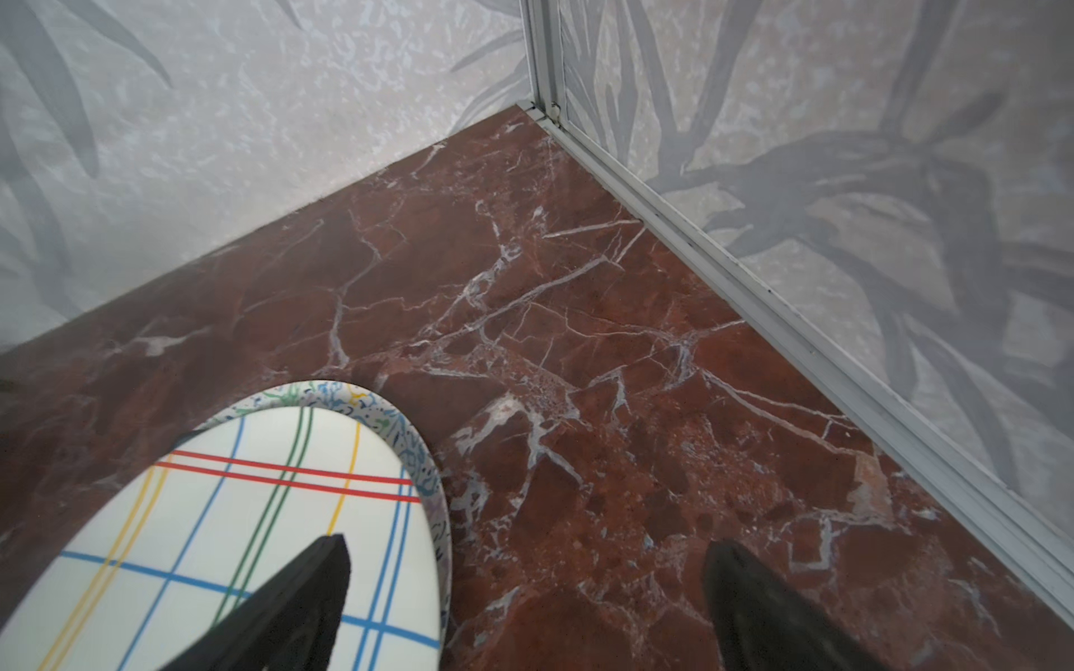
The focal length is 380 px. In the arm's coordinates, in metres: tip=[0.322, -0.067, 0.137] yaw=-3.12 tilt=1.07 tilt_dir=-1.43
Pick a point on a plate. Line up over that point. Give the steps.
Plate: pixel (232, 522)
Going straight down, the gripper lands at: (583, 585)
Offset right in the picture ≈ -0.210 m
Offset up in the picture ≈ 0.029 m
Picture right, in the arm's axes = (cos(yaw), sin(yaw)) = (cos(-3.12), sin(-3.12)) = (-1.000, -0.022)
Picture up, in the arm's axes = (-sin(yaw), cos(yaw)) = (0.022, -1.000)
Move = offset right × picture right + offset up × picture up = -0.210 × (-1.000, -0.022) + 0.029 × (0.022, -1.000) = (0.211, -0.024) m
Target = tip + move = (0.322, -0.067) + (0.211, -0.024) = (0.533, -0.091) m
Length of the move = √(0.211² + (-0.024)²) = 0.212 m
Lined up already (within 0.02 m)? 0.212 ≥ 0.02, so no
